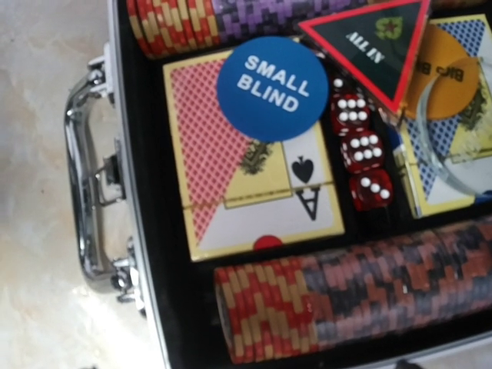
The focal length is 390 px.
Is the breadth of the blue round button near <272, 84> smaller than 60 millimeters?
Yes

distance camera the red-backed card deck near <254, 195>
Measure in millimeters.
The camera is 163 millimeters from the red-backed card deck near <254, 195>.

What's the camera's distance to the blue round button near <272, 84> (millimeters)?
166 millimeters.

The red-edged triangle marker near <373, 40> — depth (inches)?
6 inches or so.

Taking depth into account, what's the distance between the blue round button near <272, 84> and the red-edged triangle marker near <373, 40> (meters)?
The distance is about 0.05 meters.

